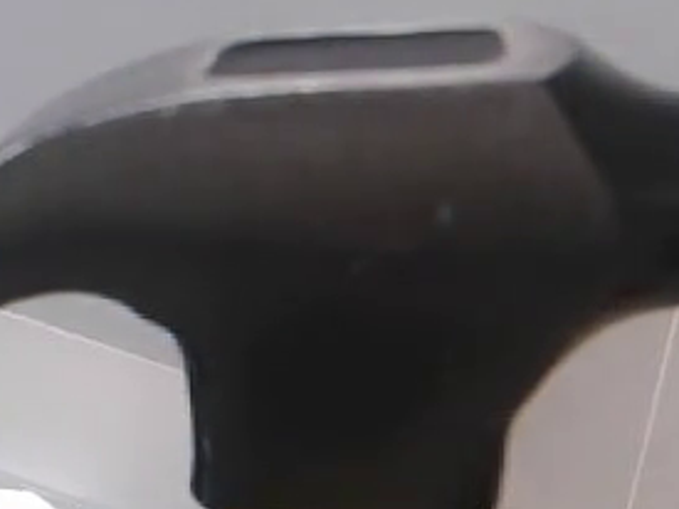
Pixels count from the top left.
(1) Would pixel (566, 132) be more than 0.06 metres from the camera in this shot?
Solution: yes
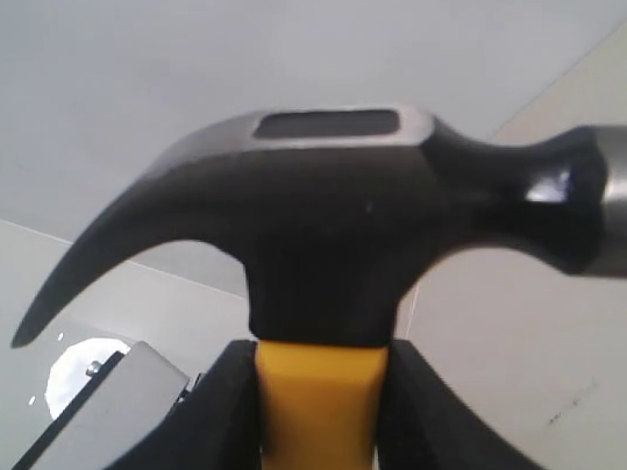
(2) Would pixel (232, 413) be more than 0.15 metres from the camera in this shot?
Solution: no
